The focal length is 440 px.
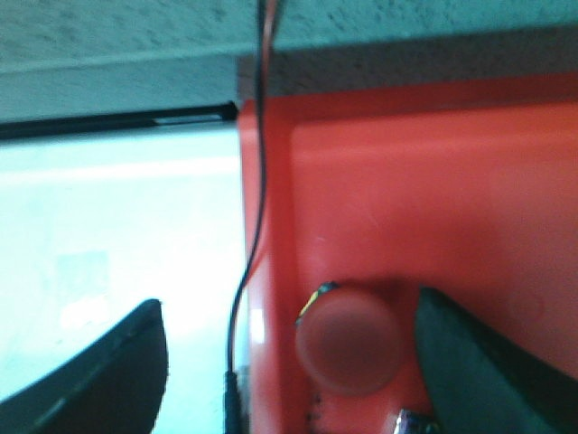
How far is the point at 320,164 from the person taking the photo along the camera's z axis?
246mm

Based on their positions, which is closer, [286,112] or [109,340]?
[109,340]

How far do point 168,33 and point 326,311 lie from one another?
0.112m

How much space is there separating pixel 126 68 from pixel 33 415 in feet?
0.448

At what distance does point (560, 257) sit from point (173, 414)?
21.4 cm

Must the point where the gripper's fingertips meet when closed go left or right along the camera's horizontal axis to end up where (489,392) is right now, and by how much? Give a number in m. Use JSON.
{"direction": "right", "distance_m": 0.033}

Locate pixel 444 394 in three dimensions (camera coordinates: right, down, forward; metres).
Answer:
(0.035, 0.042, 0.100)

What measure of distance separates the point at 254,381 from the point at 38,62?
157mm

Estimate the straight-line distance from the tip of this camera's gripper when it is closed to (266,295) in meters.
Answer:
0.092

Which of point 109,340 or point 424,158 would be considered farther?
point 424,158

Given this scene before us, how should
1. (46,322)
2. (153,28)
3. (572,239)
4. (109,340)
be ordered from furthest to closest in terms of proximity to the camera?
(46,322) → (572,239) → (153,28) → (109,340)

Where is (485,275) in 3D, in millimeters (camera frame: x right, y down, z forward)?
(102, 35, 229)

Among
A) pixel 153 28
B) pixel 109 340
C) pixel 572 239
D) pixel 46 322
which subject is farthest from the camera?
pixel 46 322

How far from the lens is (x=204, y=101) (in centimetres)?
22.2

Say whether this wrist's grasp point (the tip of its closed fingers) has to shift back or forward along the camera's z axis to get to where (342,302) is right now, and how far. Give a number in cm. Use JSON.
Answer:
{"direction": "forward", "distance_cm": 4.5}

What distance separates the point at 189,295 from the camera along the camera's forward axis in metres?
0.243

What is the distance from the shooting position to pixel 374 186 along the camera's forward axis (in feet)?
0.792

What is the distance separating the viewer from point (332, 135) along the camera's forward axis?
247 mm

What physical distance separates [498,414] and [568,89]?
20.6 centimetres

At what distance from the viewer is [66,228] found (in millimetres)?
257

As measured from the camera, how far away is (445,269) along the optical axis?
0.760 ft

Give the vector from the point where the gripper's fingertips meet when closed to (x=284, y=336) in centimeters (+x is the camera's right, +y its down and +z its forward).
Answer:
(-0.4, 2.9, 9.2)

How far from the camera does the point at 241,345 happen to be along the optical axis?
0.233m

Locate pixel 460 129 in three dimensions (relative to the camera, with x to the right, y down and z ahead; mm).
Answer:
(94, -41, 241)

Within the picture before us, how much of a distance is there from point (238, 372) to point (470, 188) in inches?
6.06

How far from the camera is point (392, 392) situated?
0.223 m
